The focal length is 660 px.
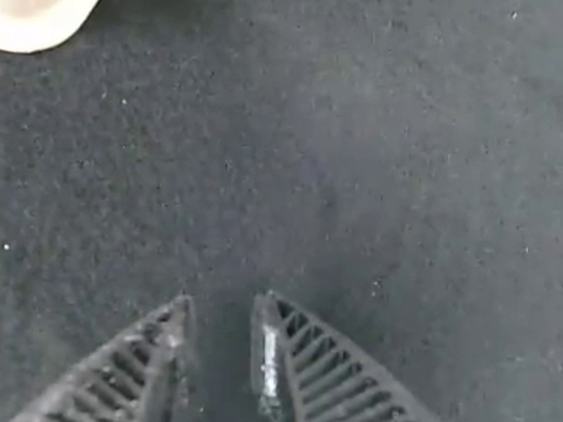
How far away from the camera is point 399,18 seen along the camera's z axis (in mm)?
220

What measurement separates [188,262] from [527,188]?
0.403 ft

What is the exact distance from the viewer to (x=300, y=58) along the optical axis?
201mm

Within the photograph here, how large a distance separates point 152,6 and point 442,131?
3.93 inches

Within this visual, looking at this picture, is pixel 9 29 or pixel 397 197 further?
pixel 397 197

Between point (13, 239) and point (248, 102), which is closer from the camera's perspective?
point (13, 239)

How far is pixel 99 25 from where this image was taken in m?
0.177

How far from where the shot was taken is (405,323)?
0.647ft

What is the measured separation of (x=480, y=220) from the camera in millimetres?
217

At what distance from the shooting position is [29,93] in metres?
0.165

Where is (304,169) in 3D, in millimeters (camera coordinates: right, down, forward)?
(7, -12, 194)

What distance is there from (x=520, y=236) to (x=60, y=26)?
15.6 centimetres

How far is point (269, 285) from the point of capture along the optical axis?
0.181m

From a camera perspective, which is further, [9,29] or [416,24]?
[416,24]

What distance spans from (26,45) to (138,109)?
0.104 feet

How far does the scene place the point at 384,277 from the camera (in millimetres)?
198

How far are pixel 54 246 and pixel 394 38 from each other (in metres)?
0.127

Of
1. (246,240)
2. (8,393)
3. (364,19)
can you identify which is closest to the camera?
(8,393)

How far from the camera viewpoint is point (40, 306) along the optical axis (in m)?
0.155

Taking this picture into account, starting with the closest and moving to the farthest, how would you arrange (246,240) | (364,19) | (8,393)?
(8,393) → (246,240) → (364,19)

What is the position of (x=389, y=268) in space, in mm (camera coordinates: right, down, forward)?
(32, 17, 199)

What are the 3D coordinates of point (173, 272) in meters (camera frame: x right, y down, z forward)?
(-0.028, 0.016, 0.171)

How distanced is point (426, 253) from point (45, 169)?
11.5 cm
